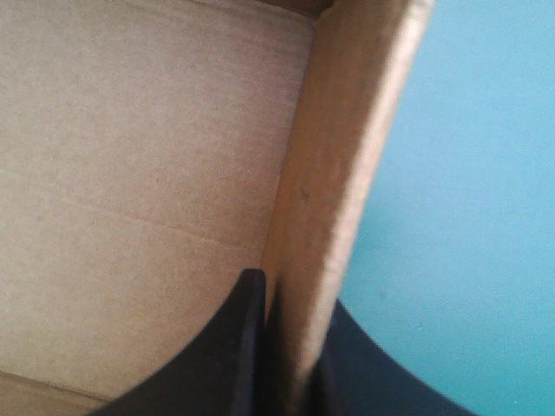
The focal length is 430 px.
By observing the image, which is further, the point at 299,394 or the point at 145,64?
the point at 145,64

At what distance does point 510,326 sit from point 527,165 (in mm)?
67

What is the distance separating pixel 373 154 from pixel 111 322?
5.50 inches

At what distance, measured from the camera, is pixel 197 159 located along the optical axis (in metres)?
0.161

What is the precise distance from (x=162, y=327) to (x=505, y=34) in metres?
0.174

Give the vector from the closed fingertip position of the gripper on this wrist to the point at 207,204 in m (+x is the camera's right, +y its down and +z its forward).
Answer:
(-0.028, -0.026, 0.041)

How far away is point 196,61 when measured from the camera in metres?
0.156

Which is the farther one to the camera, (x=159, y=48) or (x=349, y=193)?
(x=159, y=48)

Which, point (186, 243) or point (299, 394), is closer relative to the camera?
point (299, 394)

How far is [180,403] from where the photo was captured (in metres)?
0.061

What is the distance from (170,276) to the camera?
0.166m

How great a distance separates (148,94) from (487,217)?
141 millimetres

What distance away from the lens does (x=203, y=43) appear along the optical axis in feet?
0.510

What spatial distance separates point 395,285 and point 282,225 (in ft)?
0.238

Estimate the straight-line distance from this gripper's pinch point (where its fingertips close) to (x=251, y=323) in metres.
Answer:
0.035

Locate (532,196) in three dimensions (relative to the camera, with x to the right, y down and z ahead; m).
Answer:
(0.102, 0.003, 0.173)

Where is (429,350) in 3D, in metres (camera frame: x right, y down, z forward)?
(0.064, 0.069, 0.182)

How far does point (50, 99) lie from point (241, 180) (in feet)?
0.247

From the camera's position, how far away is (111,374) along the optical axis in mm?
171

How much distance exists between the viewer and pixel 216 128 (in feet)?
0.522

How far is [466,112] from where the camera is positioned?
6.68 inches

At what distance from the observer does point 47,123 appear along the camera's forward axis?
15.9 centimetres

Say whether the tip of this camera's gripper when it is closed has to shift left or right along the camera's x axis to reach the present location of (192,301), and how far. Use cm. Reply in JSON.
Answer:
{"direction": "left", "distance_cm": 3.4}

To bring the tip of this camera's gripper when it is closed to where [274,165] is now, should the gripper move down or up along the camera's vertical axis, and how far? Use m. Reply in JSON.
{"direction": "up", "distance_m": 0.040}

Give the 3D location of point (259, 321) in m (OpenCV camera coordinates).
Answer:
(-0.004, 0.030, 0.096)
